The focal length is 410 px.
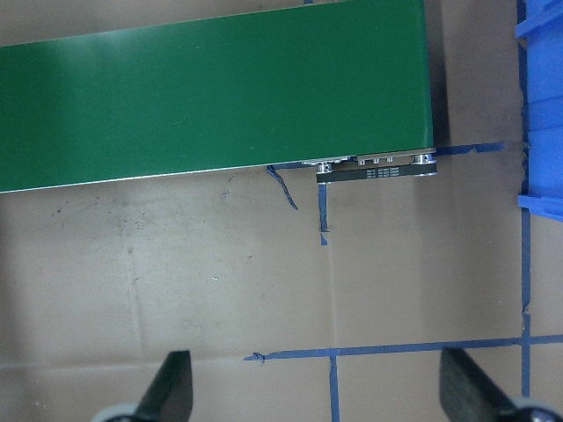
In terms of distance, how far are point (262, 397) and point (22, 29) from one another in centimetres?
54.2

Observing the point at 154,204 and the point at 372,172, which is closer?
the point at 372,172

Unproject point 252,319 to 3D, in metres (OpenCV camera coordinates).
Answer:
(-0.039, 0.137, 0.516)

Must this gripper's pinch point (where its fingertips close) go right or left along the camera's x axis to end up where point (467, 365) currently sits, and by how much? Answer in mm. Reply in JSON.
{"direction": "right", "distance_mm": 46}

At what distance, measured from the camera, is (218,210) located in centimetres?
50.0

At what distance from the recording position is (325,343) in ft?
1.688

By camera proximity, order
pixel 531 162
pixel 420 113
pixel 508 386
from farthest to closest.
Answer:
pixel 508 386 → pixel 531 162 → pixel 420 113

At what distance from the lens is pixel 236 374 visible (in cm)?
52.6

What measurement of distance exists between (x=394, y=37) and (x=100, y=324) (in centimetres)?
48.4

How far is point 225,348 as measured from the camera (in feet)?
1.713

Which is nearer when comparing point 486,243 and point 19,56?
point 19,56

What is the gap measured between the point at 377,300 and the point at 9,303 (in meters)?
0.473

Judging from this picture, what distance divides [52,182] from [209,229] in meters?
0.178

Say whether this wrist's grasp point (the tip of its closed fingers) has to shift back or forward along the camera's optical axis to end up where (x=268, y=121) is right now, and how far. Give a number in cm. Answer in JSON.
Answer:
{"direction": "forward", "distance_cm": 25.5}

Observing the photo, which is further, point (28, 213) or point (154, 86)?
point (28, 213)

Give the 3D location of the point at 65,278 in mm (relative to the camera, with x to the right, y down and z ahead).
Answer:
(-278, 86, 521)

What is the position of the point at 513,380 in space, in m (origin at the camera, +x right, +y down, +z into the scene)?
(0.287, 0.211, 0.507)

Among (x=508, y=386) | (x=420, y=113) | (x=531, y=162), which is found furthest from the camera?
(x=508, y=386)

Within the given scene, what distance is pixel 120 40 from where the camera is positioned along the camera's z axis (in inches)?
16.21

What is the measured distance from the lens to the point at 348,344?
513 millimetres

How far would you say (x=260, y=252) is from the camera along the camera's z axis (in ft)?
1.656

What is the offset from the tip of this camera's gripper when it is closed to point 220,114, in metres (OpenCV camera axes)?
(-0.076, -0.156, 0.257)

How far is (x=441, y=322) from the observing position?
504 millimetres

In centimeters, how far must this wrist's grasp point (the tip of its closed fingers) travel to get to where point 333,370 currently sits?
38.9

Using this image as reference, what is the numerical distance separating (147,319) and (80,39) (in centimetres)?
33.3

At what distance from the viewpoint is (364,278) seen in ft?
1.647

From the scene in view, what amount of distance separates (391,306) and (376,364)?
0.077 meters
